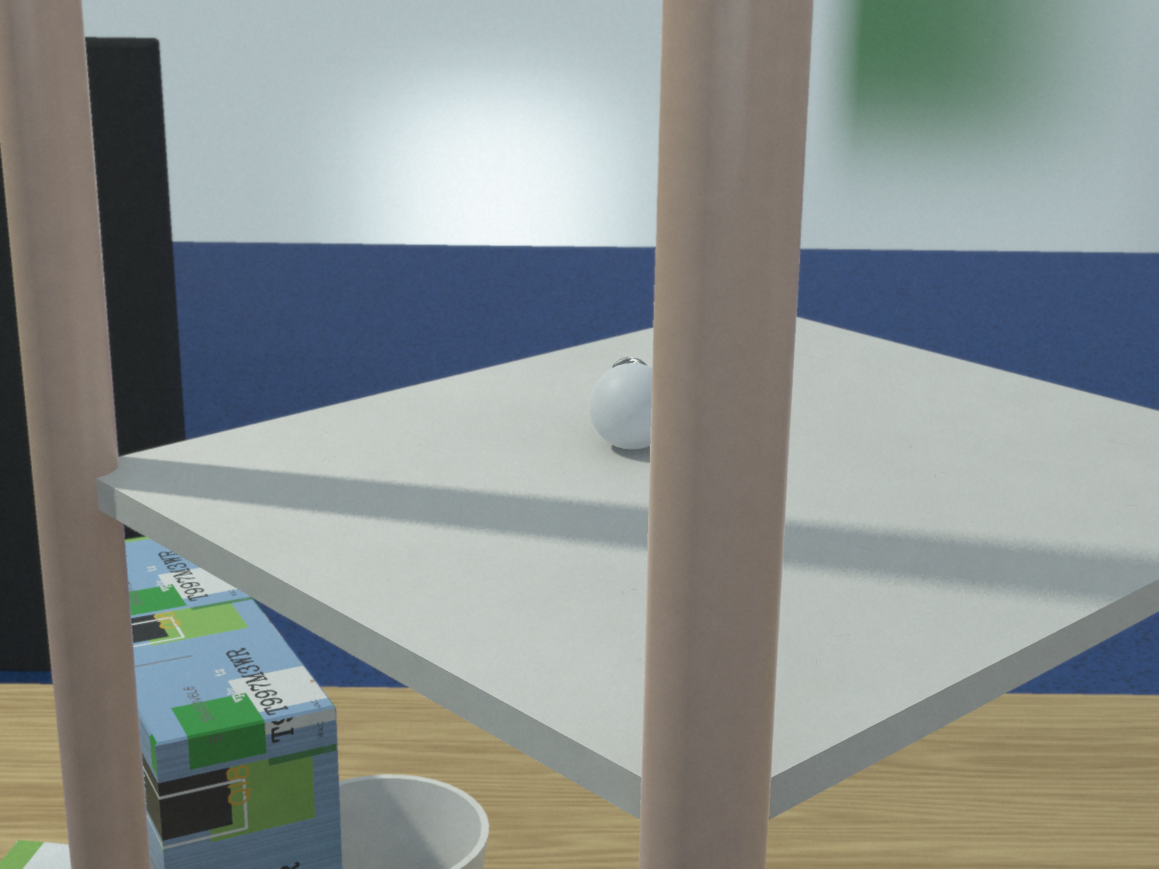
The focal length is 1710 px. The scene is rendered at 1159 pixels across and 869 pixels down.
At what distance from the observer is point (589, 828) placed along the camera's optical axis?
2.875 ft

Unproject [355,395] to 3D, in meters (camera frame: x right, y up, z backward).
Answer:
(-0.470, 0.082, -3.598)

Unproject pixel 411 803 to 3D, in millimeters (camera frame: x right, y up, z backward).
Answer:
(-71, -157, -727)

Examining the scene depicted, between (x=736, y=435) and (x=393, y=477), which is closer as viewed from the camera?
(x=736, y=435)

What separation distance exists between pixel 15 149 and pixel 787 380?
0.221 meters

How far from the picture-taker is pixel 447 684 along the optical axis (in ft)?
1.063

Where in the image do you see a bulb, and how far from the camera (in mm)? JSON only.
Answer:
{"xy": [623, 404], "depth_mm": 430}

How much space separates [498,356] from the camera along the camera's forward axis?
388.3 centimetres

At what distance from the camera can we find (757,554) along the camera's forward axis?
0.829 feet

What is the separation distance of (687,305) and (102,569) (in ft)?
0.768

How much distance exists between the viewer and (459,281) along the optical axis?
4550 millimetres

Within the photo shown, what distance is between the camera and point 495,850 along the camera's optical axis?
85.7 cm

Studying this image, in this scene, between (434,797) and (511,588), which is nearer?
(511,588)

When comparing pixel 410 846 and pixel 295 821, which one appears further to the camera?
pixel 410 846

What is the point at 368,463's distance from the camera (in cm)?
43.0

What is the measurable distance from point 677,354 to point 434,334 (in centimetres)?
383.2

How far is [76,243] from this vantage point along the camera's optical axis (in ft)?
1.311

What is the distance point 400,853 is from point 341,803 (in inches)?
1.38
